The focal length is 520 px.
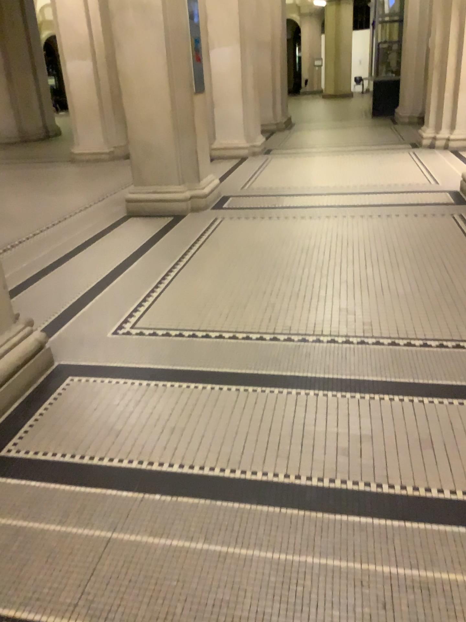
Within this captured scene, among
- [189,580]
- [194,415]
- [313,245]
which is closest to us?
[189,580]

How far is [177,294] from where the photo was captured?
348cm

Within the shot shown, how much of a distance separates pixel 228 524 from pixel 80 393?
1.08 metres

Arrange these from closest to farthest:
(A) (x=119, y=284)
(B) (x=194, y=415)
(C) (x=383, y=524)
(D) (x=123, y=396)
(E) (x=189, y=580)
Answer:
(E) (x=189, y=580), (C) (x=383, y=524), (B) (x=194, y=415), (D) (x=123, y=396), (A) (x=119, y=284)

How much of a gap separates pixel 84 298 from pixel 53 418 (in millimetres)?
1364

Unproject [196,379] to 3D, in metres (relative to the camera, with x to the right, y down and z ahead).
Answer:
(-0.17, 0.36, 2.50)

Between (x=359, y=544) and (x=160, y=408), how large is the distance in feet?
3.42

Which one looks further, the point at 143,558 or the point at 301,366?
the point at 301,366

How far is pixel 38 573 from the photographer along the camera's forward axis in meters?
1.55

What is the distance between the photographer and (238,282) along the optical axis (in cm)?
361

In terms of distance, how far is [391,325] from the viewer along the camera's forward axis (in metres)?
2.90

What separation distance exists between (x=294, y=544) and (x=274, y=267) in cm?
247

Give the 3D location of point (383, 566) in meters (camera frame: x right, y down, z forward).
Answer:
(0.44, 0.75, 1.50)

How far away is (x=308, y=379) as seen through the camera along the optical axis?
2438 millimetres

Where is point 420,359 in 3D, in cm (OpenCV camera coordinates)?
(92, 27, 254)

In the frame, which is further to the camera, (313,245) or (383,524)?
(313,245)

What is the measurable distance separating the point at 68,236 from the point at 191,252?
1.43 m

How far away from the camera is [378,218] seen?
4832 millimetres

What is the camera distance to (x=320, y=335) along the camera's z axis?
2834 mm

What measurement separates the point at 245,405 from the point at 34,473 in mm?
884

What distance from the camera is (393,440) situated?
2.00 m

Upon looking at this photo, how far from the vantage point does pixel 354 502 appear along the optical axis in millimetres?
1732

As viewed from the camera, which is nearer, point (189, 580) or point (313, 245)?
point (189, 580)
